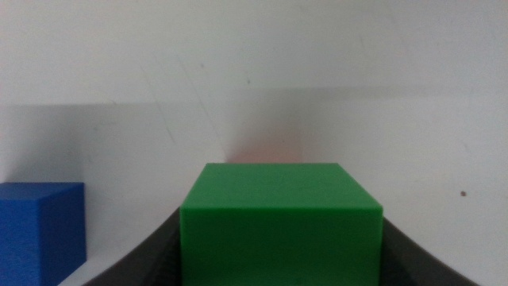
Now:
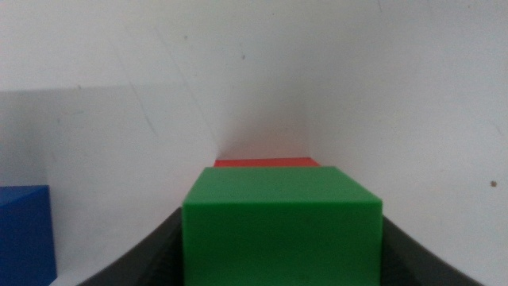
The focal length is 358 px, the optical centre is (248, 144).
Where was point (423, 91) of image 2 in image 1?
[400, 113]
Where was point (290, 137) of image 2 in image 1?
[286, 148]
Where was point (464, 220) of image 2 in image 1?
[437, 225]
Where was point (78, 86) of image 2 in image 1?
[113, 102]
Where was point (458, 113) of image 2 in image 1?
[430, 132]
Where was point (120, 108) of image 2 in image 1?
[146, 120]
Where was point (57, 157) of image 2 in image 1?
[93, 159]
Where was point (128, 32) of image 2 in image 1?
[156, 59]
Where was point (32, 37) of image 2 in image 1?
[79, 62]
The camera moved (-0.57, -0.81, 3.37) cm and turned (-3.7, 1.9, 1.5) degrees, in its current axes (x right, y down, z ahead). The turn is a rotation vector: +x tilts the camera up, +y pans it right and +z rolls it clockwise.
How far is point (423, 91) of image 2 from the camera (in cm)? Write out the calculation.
Same point in image 1: (400, 113)
Lens distortion: small
Without the rotation = (400, 113) rotated by (3.7, -1.9, -1.5) degrees = (386, 86)
Parallax in x = 386 - 423 = -37 px
Pixels from centre = 386 - 248 = 138 px
Depth = (focal length * move right - pixels from centre * move ahead) / parallax = (358 * (-0.57) - 138 * 3.37) / (-37) = (-204.06 - 465.06) / (-37) = -669.12 / (-37) = 18.1 cm
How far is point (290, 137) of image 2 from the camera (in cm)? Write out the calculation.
Same point in image 1: (286, 148)
Lens distortion: small
Without the rotation = (286, 148) rotated by (3.7, -1.9, -1.5) degrees = (274, 124)
Parallax in x = 274 - 290 = -16 px
Pixels from centre = 274 - 248 = 26 px
Depth = (focal length * move right - pixels from centre * move ahead) / parallax = (358 * (-0.57) - 26 * 3.37) / (-16) = (-204.06 - 87.62) / (-16) = -291.68 / (-16) = 18.2 cm
